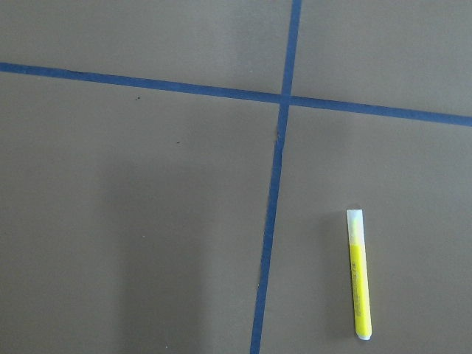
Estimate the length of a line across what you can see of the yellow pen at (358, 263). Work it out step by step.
Physical span ~ 13.5 cm
Edges: (354, 210), (364, 339)
Span in the image = sqrt((364 - 354)**2 + (339 - 210)**2) = 129 px
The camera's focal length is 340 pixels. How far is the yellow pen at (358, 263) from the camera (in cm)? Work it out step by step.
Distance from the camera = focal length * physical span / span in the image = 340 * 13.5 / 129 = 35.6 cm
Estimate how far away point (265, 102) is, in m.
0.37
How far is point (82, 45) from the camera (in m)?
0.38
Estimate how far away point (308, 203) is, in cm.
36.7
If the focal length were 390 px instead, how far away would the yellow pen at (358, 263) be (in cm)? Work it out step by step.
Distance from the camera = focal length * physical span / span in the image = 390 * 13.5 / 129 = 40.8 cm
